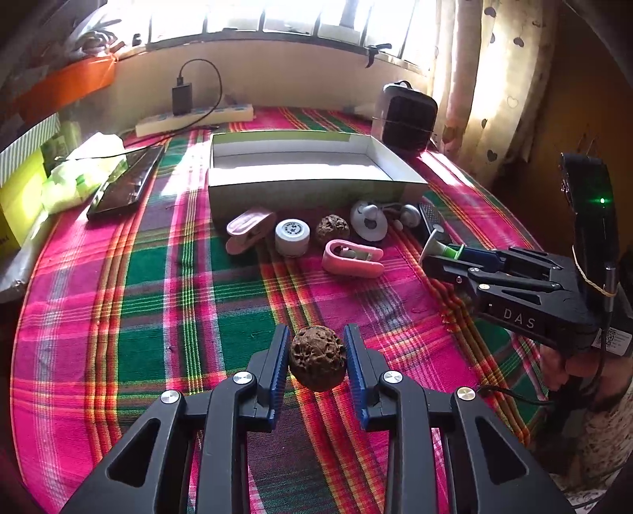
<question>Dragging a cursor across the photo from the right edge to the left edge, which would it pass first, the pink clip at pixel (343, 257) or the black phone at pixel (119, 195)?</question>
<answer>the pink clip</answer>
<question>Which is horizontally closer to the image's left edge, the black phone or the pink clip?</question>
<answer>the black phone</answer>
